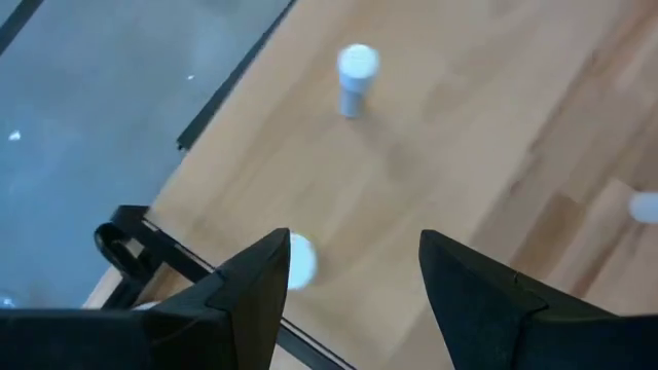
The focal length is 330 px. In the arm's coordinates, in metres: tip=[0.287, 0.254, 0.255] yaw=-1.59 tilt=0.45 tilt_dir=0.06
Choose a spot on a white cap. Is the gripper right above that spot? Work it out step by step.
White cap: pixel (357, 57)
Where the gripper would land: (353, 232)
Offset right in the picture ≈ 0.001 m
Offset up in the picture ≈ 0.088 m
Picture right, in the arm's axes = (cos(yaw), sin(yaw)) = (cos(-1.59), sin(-1.59)) = (-0.019, -1.000)
Picture up, in the arm's axes = (-sin(yaw), cos(yaw)) = (1.000, -0.019)
Move = offset right * picture right + offset up * picture up = 0.001 * (-0.019, -1.000) + 0.088 * (1.000, -0.019) = (0.088, -0.003) m
Target = tip + move = (0.287, 0.254) + (0.088, -0.003) = (0.375, 0.251) m
Distance to move = sqrt(0.088^2 + (-0.003)^2) = 0.088 m
Lined up (within 0.02 m)? 0.088 >= 0.02, so no
